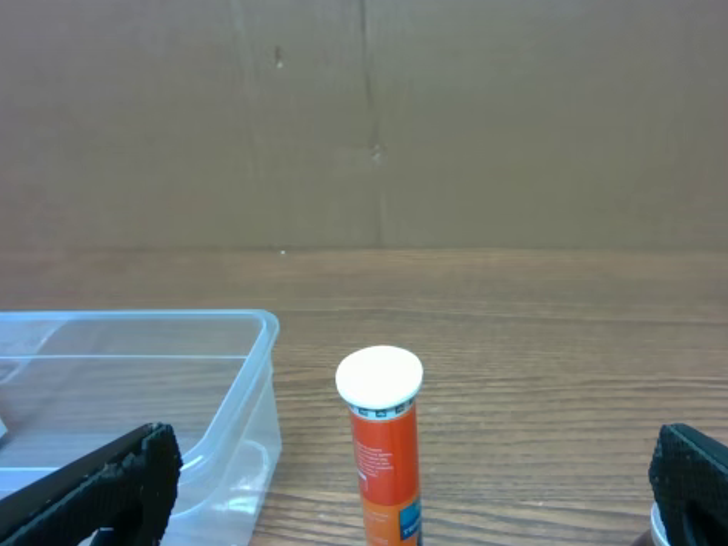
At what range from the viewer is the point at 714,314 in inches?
17.33

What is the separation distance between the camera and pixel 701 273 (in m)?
0.514

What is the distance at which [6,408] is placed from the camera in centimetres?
40.1

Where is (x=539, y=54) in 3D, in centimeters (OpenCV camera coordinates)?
(18.5, -23.0, 50.7)

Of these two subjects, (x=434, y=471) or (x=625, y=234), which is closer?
(x=434, y=471)

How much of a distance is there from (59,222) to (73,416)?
1.341 feet

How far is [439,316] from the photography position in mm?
488

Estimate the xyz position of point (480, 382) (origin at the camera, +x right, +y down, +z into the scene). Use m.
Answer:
(0.094, 0.087, 0.393)

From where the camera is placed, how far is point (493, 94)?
0.535 m

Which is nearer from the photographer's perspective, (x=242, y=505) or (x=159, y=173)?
(x=242, y=505)

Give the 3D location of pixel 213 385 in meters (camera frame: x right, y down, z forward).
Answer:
(-0.105, 0.079, 0.362)

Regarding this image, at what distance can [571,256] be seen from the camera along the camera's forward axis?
0.577 m

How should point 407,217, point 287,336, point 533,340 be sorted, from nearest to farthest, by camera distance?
point 533,340 < point 287,336 < point 407,217

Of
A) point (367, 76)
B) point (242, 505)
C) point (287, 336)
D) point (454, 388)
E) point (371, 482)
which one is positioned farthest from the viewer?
point (367, 76)

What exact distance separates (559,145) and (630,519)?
0.400 meters

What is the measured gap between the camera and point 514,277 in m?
0.542

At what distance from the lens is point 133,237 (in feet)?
2.311

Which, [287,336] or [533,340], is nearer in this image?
[533,340]

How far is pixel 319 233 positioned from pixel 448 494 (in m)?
0.411

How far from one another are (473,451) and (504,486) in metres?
0.033

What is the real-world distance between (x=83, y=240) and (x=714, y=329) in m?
0.768

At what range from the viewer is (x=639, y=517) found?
0.892ft

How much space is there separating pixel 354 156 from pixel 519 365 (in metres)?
0.320
